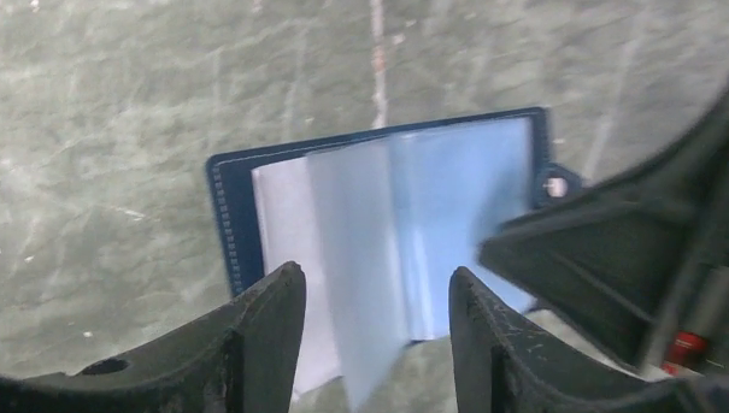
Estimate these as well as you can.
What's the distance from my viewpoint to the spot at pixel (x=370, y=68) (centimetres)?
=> 22.3 centimetres
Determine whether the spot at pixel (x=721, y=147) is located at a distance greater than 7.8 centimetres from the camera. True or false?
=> True
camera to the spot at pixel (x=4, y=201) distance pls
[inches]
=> 7.7 inches
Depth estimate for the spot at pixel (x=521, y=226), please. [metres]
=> 0.211 metres
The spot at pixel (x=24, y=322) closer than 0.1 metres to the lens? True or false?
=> False
